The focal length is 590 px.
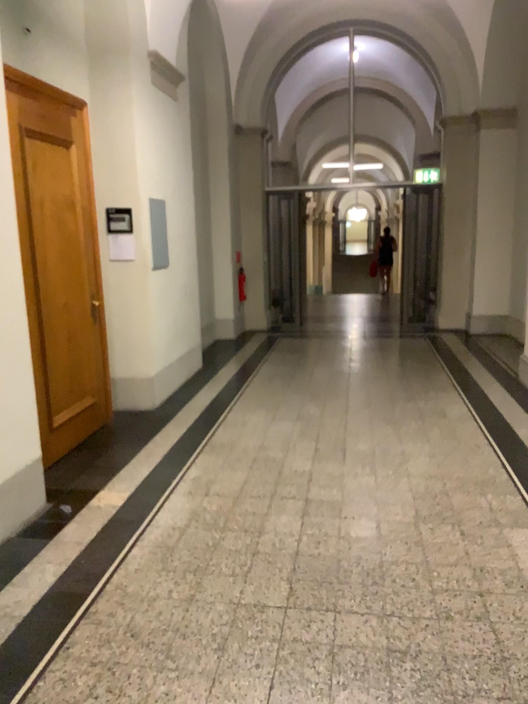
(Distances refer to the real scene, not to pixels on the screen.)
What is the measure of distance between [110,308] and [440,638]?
144 inches

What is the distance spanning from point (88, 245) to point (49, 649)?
10.3ft

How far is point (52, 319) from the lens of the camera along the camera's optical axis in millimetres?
3963

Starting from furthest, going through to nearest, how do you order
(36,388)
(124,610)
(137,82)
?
1. (137,82)
2. (36,388)
3. (124,610)

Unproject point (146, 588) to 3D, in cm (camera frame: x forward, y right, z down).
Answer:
(257, -51, 106)

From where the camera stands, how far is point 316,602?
2.44 m

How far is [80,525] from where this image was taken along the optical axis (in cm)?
314

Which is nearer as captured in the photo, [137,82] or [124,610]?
[124,610]

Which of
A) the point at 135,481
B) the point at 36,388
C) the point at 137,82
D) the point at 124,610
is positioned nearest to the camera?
the point at 124,610

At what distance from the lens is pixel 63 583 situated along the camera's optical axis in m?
2.61

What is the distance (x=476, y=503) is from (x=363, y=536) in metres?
0.75

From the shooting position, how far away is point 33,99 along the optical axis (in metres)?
3.64

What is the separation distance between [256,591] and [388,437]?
2079 mm

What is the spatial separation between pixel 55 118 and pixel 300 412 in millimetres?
2894

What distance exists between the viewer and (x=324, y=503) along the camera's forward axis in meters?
3.31

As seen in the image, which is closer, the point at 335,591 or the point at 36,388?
the point at 335,591

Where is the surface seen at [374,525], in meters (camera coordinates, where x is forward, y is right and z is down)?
(3.05, 0.57, 0.93)

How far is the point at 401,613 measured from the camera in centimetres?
236

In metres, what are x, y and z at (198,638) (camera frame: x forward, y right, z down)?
(2.24, -0.25, 1.12)

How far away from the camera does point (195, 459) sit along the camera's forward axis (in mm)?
4012

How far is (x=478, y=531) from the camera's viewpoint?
2963 mm

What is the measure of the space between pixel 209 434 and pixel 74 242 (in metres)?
1.73
